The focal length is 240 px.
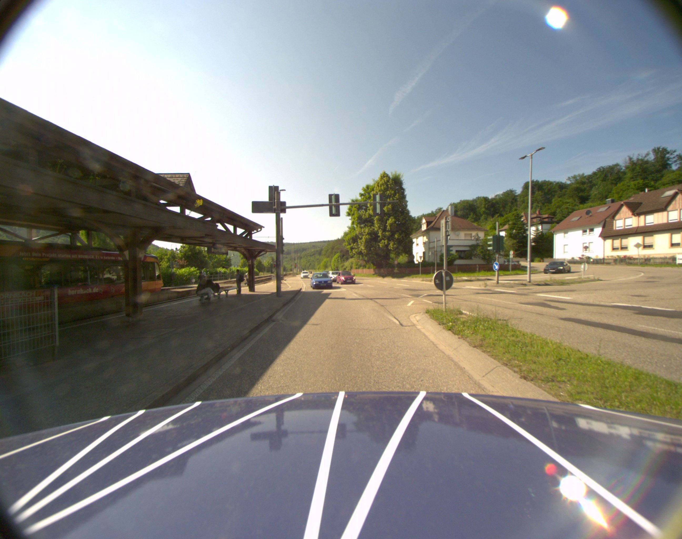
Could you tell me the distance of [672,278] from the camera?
1712 cm

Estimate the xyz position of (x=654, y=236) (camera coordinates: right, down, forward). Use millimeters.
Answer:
(43634, -5011, 33461)

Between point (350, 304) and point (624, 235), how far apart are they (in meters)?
50.3

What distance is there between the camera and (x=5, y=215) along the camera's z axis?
519 centimetres

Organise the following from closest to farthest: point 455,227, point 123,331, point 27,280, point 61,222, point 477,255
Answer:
point 61,222, point 123,331, point 27,280, point 477,255, point 455,227

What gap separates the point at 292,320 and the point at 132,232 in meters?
5.92

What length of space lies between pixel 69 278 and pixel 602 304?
80.6 feet

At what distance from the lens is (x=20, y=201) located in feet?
12.6

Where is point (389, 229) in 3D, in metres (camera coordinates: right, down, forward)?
(7.18, -6.50, 36.90)

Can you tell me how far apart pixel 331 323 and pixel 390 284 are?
16622 mm

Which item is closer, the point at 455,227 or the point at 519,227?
the point at 455,227

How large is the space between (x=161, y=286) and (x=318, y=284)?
13130mm

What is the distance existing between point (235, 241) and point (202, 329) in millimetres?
6019

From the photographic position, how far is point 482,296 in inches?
475

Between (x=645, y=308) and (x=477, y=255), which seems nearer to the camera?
(x=645, y=308)

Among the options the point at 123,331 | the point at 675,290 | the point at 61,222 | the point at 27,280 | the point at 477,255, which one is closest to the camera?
the point at 61,222

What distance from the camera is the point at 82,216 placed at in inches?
204

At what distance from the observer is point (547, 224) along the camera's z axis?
6394 cm

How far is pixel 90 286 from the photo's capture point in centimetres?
1405

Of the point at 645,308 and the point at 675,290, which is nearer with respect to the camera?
the point at 645,308

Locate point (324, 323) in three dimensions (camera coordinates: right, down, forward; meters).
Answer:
(-0.56, 1.62, 7.60)

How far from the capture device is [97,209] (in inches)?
198

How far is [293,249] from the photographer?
6515cm
